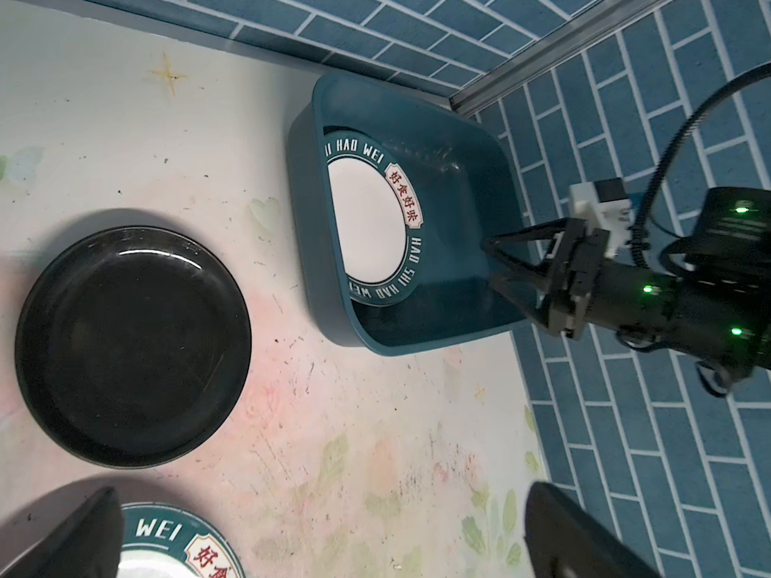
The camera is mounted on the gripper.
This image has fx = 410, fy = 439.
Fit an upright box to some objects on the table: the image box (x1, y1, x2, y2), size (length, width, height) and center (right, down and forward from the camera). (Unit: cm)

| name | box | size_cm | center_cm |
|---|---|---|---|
| black plate | [15, 226, 251, 467] | [14.5, 14.2, 1.5] | [-16.5, 3.3, 26.7] |

